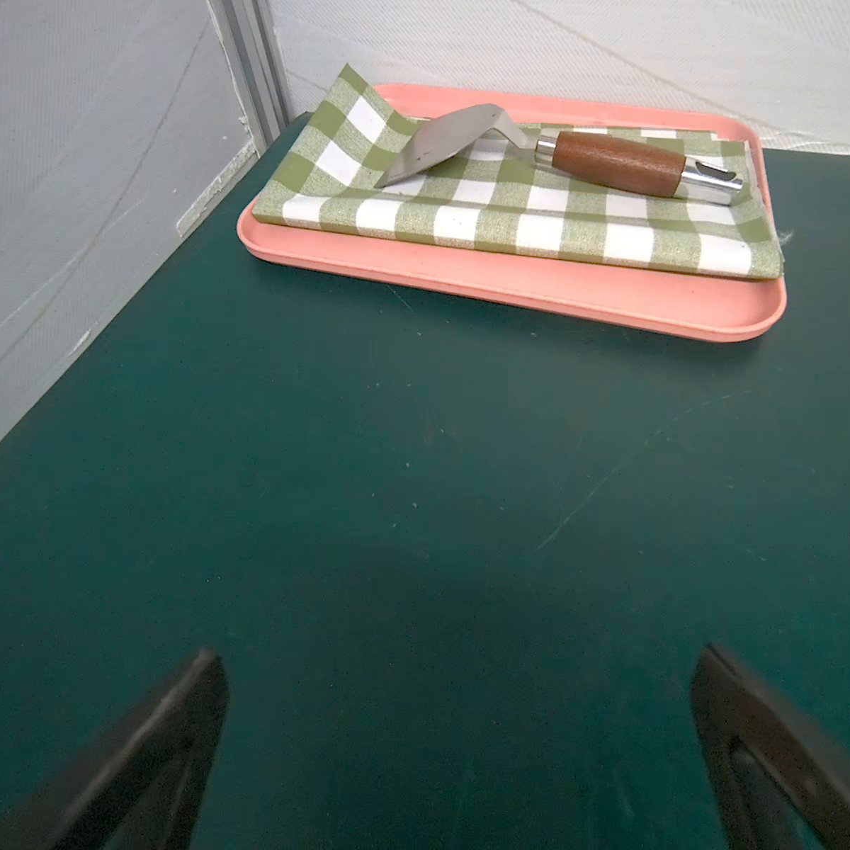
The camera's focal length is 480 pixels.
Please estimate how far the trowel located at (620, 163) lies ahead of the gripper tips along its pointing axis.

The trowel located at (620, 163): 27.1 centimeters.

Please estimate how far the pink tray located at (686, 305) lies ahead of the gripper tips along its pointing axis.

The pink tray located at (686, 305): 17.6 centimeters.

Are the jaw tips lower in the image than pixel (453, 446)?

Yes.

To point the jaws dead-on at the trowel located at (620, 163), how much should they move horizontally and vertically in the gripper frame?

It's 10.3 centimeters right and 8.4 centimeters up in the gripper's frame.

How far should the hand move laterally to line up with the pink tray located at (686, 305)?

Best guess: 11.6 centimeters right.

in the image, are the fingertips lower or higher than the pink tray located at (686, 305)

In the image, the fingertips appear lower than the pink tray located at (686, 305).

